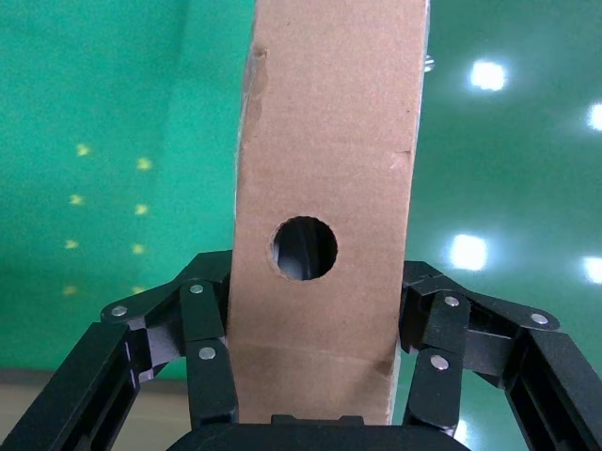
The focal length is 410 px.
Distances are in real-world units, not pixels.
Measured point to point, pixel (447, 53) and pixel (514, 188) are 25 cm apart.
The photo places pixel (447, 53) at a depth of 68 cm.
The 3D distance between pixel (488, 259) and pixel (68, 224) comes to 62 cm.
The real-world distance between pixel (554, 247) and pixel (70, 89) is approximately 78 cm.
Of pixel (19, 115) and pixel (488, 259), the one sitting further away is pixel (488, 259).
